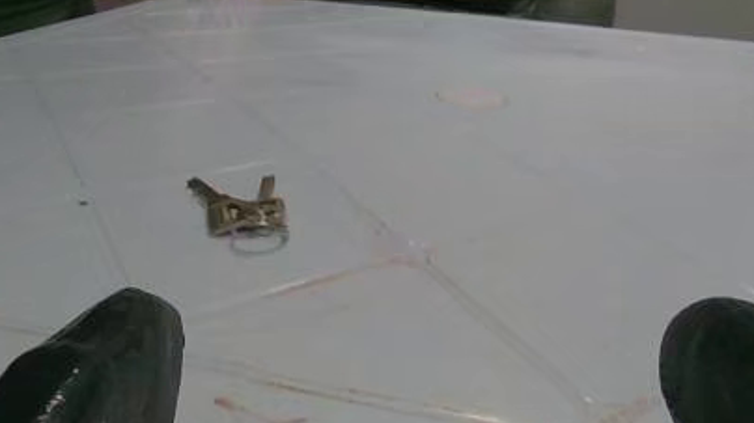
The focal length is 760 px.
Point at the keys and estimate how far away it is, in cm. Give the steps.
Location: (245, 209)
Edges: (204, 206), (284, 206)
Size in the image = 284 - 204 = 80 px
True size ~ 3.2 cm
Depth = focal length * true size / size in the image = 760 * 3.2 / 80 = 30.4 cm
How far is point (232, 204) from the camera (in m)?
0.311
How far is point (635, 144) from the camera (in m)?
0.441
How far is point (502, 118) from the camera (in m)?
0.472
